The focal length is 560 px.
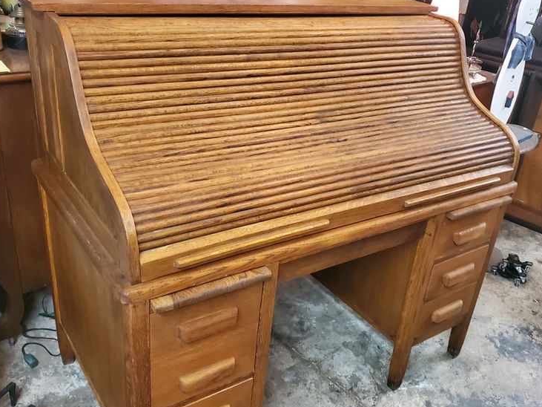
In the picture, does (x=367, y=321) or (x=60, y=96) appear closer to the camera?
(x=60, y=96)

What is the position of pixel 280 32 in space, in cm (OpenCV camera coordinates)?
(3, -46, 152)

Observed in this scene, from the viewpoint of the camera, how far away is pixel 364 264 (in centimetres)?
212

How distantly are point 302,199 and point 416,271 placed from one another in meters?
0.66

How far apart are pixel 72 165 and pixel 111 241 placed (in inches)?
10.9

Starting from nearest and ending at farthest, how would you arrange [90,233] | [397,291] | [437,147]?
[90,233] → [437,147] → [397,291]

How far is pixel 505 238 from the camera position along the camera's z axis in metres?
3.26

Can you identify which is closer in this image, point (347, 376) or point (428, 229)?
point (428, 229)

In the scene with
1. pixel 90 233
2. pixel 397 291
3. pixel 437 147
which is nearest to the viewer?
pixel 90 233

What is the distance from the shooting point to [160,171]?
4.03ft

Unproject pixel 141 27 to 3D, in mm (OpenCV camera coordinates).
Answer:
(-299, -409, 1320)

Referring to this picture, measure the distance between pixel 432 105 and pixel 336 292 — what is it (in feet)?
2.94

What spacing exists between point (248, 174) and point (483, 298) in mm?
1853

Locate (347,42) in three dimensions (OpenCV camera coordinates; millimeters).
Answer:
(223, -467, 1634)

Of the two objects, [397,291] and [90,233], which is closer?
[90,233]

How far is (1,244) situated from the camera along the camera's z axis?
6.55ft

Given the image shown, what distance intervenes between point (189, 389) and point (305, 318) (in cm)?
109

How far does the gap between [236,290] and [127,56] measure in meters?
0.60

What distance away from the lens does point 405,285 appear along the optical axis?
1.91m

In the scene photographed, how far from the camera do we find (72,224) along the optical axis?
1416mm

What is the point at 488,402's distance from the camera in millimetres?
2085

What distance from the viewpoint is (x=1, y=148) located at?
185cm

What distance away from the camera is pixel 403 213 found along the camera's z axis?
1590 millimetres
